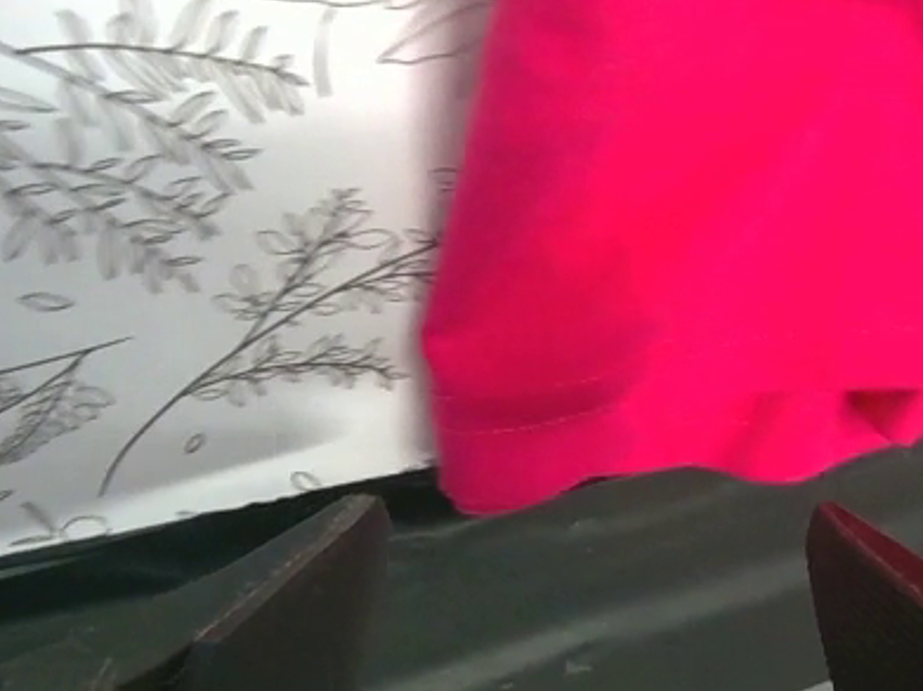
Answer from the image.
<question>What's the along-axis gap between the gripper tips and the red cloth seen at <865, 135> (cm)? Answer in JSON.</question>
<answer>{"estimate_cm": 6.6}</answer>
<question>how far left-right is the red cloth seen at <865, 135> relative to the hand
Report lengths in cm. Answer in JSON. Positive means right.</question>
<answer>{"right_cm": 5.1}</answer>
